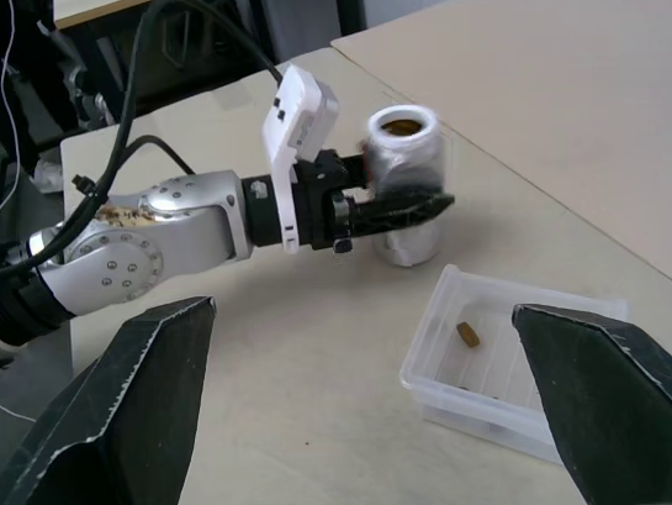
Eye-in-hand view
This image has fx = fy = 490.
depth check: the surface at (442, 152) beyond the surface at (63, 262)? Return JSON. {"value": true}
in the picture how much farther away the surface at (332, 299) is than the surface at (609, 499)
I need it in millimetres. A rough figure will do. Return JSON. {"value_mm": 276}
Pick the nearer of the surface at (582, 437) and the surface at (349, 227). Return JSON. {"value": "surface at (582, 437)"}
i need the depth for the surface at (430, 179)
I need it in millimetres. A rough figure will do. Return JSON. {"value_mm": 317}
Can you estimate how far the surface at (349, 227) is from the surface at (430, 179) (millimetres)? A rough figure will do. Return JSON. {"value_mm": 62}
